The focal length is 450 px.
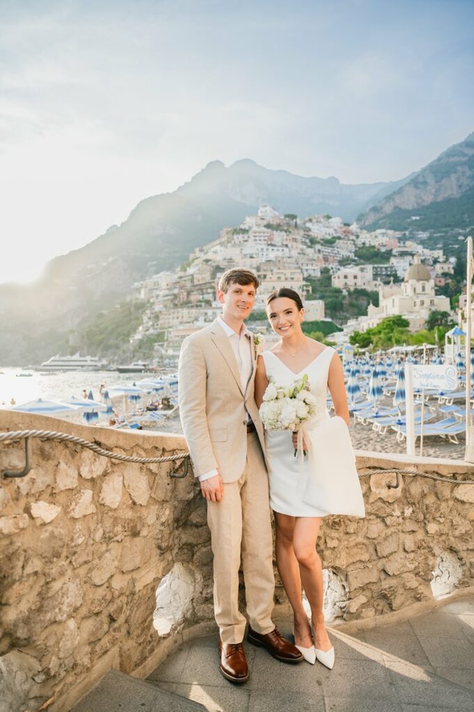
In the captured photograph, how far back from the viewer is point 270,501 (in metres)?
2.22

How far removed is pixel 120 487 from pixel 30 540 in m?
0.44

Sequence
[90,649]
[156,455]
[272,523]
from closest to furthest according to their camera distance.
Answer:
[90,649]
[156,455]
[272,523]

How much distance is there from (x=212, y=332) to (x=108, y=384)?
73485mm

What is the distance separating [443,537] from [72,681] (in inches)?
97.8

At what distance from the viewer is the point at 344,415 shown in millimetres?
2332

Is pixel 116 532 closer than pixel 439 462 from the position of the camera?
Yes

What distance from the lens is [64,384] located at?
78.9m

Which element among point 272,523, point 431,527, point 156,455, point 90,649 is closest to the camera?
point 90,649

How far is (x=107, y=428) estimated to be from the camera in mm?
1811

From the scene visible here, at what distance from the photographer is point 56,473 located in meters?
1.62

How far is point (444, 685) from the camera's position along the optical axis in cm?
206

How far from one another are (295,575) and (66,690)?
44.0 inches

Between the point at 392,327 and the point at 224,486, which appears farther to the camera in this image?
the point at 392,327

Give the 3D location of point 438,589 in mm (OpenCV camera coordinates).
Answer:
(1497, 1743, 3336)

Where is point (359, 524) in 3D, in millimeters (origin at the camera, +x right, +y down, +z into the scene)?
(765, 1055, 2801)

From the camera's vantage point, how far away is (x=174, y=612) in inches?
94.8

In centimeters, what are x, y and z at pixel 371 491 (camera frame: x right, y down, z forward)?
(84, 84, 279)

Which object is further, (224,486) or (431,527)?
(431,527)

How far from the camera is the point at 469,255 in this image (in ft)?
26.8

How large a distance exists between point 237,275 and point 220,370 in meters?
0.48

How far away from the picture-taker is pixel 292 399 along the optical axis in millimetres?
2035

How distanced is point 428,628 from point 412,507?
2.47 ft
